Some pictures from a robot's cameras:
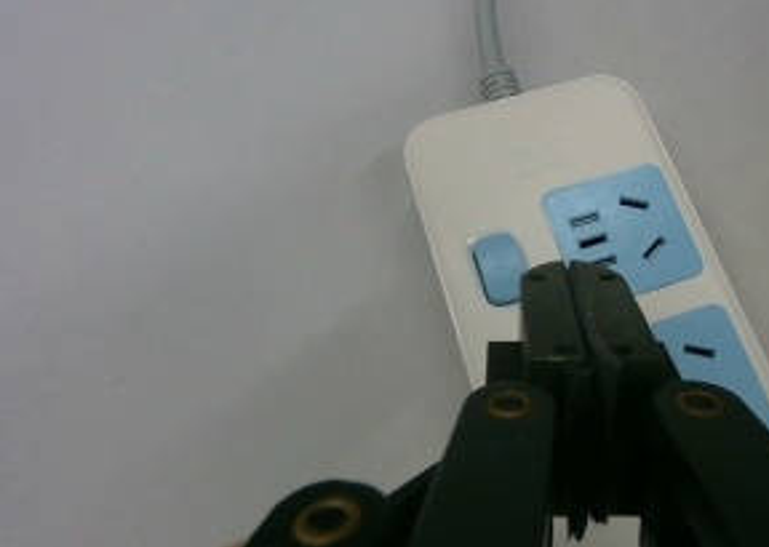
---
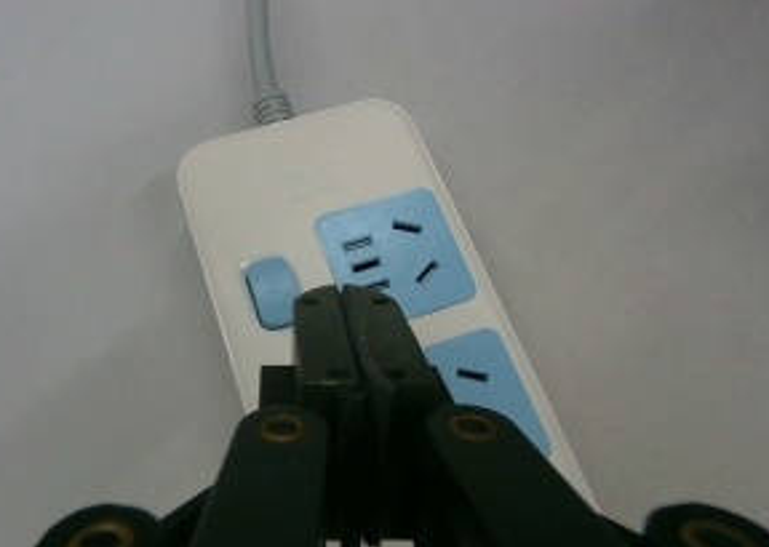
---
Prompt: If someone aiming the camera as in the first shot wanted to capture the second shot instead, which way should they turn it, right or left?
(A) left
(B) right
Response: B

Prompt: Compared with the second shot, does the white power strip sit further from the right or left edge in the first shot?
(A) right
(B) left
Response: B

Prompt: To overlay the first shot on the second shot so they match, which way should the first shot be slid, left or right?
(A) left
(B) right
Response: A

